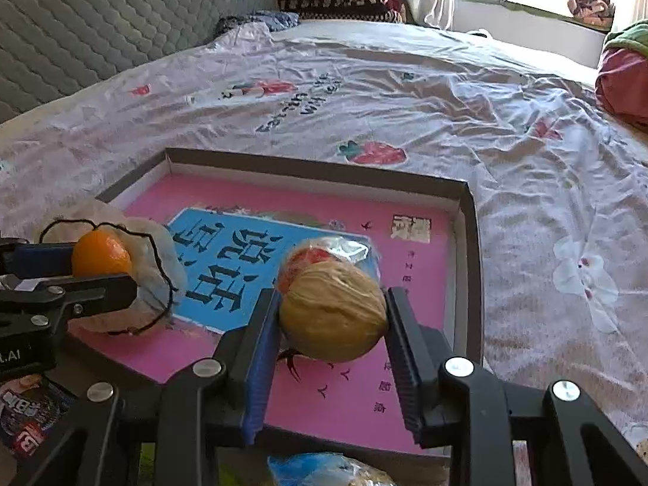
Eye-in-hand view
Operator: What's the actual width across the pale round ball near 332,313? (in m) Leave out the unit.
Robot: 0.031
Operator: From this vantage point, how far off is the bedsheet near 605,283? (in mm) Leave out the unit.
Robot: 229
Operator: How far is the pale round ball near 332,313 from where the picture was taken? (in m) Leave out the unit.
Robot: 0.099
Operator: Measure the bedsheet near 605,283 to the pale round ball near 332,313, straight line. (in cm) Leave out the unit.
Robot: 25.6
